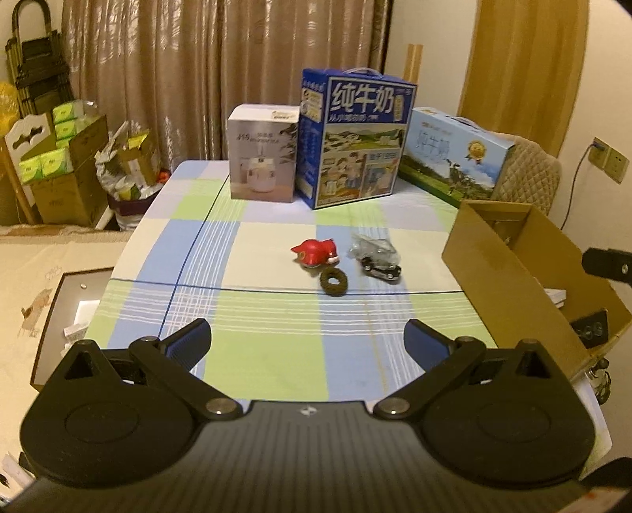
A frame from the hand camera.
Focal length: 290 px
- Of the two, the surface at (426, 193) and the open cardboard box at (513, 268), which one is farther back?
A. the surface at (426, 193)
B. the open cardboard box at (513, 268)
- A
